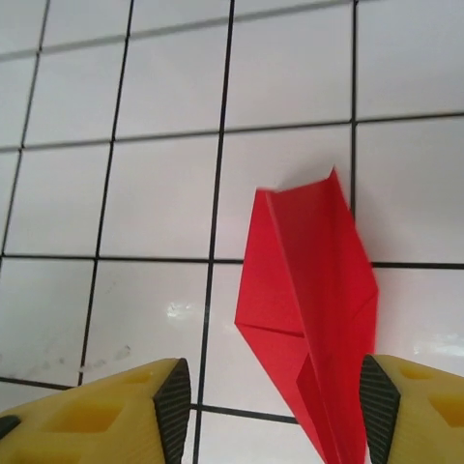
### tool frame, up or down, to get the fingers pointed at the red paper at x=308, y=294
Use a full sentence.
In the gripper frame, the vertical direction toward the red paper at x=308, y=294 is down.

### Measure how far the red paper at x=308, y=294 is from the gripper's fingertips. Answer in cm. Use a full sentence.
The gap from the gripper tips to the red paper is around 12.5 centimetres.

